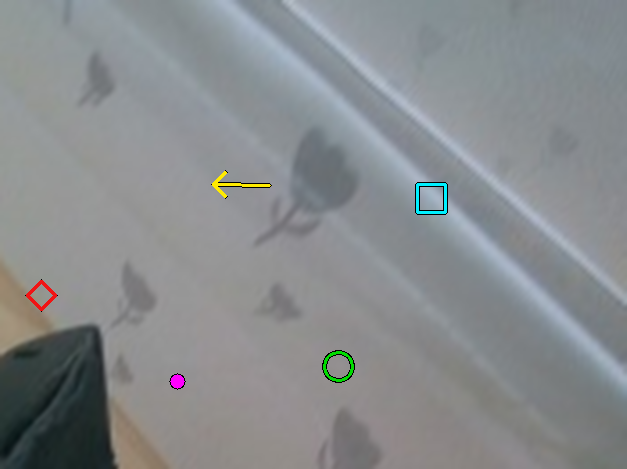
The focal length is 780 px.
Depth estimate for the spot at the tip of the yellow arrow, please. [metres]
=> 0.206 metres
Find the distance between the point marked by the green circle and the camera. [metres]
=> 0.200 metres
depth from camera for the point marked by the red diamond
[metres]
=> 0.329 metres
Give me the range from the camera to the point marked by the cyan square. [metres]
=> 0.165 metres
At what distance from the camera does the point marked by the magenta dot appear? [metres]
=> 0.267 metres
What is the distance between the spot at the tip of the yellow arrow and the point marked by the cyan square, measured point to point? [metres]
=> 0.065 metres
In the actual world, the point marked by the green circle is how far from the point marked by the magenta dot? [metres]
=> 0.087 metres
